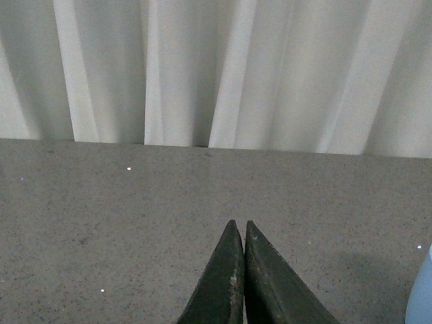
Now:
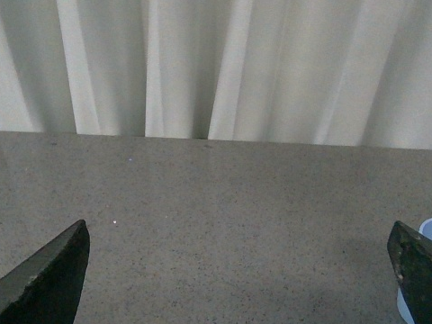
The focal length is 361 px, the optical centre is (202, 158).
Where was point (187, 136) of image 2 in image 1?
[187, 144]
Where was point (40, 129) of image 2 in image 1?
[37, 136]
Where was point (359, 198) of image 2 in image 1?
[364, 210]
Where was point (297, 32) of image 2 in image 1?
[300, 39]
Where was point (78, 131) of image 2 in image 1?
[76, 139]
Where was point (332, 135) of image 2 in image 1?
[336, 143]
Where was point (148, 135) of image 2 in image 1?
[147, 143]
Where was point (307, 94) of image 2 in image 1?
[310, 101]
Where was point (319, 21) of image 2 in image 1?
[323, 27]
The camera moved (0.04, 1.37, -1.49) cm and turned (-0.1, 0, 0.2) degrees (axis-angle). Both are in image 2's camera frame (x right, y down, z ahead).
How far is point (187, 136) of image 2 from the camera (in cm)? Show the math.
Match in image 1: (187, 144)
Lens distortion: small
Without the rotation = (187, 144) rotated by (0.1, 0, -0.2) degrees = (187, 143)
Parallax in y = 143 - 136 = 7 px, too small to triangulate
Depth ≈ 67.6 cm
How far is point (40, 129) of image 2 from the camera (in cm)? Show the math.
Match in image 1: (37, 136)
Lens distortion: small
Without the rotation = (37, 136) rotated by (0.1, 0, -0.2) degrees = (37, 136)
Parallax in y = 136 - 129 = 7 px, too small to triangulate
Depth ≈ 68.6 cm
